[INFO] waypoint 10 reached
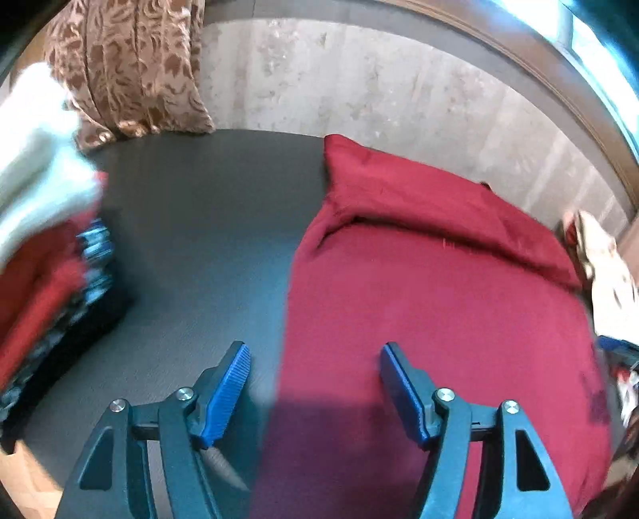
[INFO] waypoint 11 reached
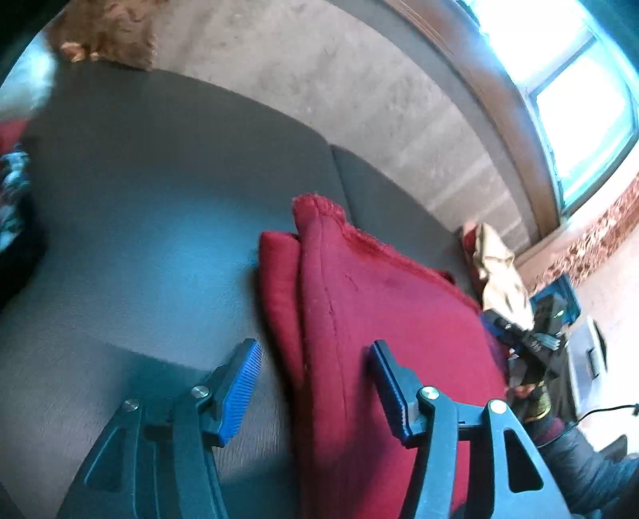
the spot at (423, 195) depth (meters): 0.556
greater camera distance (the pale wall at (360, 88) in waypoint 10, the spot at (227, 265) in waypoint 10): pale wall at (360, 88) in waypoint 10
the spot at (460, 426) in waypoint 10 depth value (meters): 0.062
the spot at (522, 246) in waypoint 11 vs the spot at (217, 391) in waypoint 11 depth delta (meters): 0.667
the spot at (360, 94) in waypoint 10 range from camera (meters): 0.340
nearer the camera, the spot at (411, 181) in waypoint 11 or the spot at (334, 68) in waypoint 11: spot at (334, 68) in waypoint 11
